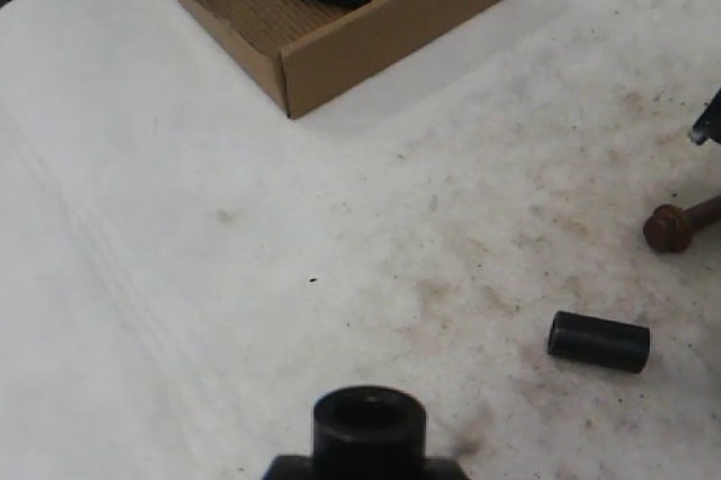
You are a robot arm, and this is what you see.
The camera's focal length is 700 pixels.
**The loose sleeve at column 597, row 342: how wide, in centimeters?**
1.7 cm

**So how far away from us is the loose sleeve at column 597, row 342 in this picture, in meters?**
0.261 m

